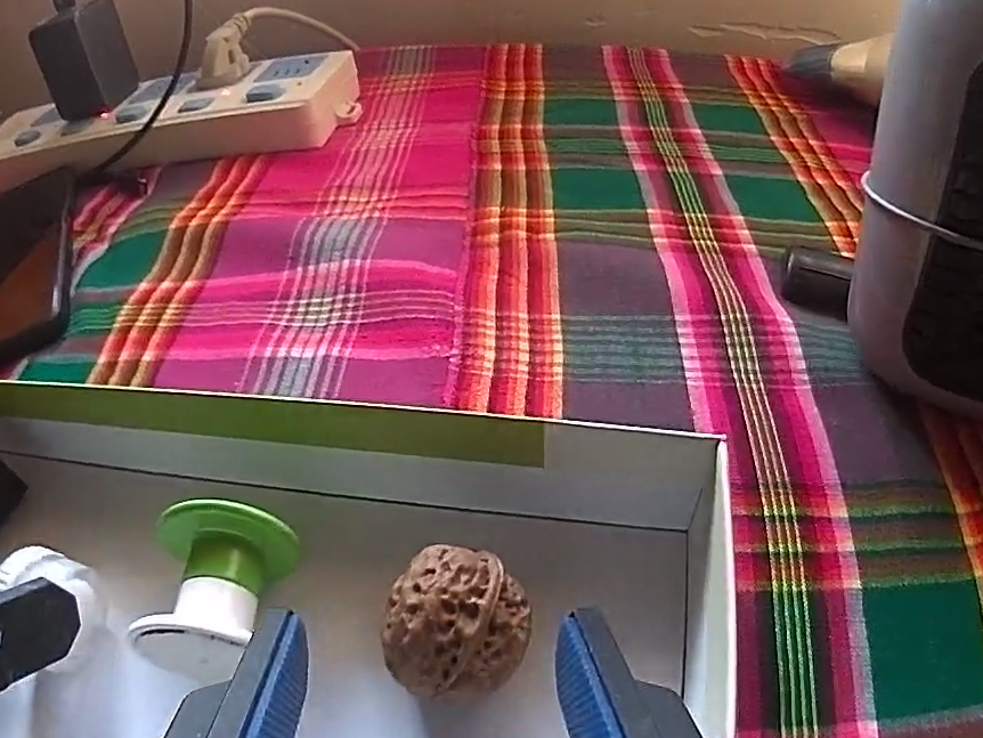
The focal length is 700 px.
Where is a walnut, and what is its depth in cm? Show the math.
Position in the image: (458, 619)
Edges: (445, 694), (469, 550)
Size in pixels = sqrt((469 - 445)^2 + (694 - 550)^2) = 146 px
True size: about 2.8 cm
Distance = focal length * true size / size in pixels = 700 * 2.8 / 146 = 13.4 cm
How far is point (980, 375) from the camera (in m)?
0.15
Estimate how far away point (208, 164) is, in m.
0.32
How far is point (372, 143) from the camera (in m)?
0.31
